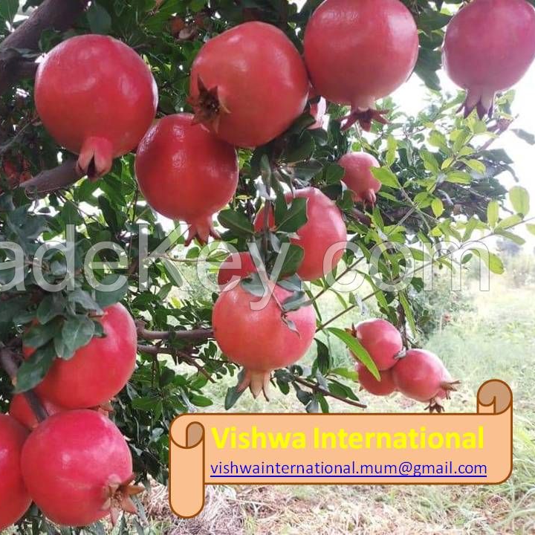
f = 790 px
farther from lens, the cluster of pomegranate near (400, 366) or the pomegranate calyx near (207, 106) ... cluster of pomegranate
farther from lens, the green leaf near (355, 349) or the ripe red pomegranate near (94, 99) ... green leaf
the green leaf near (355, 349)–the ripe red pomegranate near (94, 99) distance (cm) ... 36.3
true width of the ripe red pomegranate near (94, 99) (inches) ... 3.5
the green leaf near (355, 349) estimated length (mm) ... 68
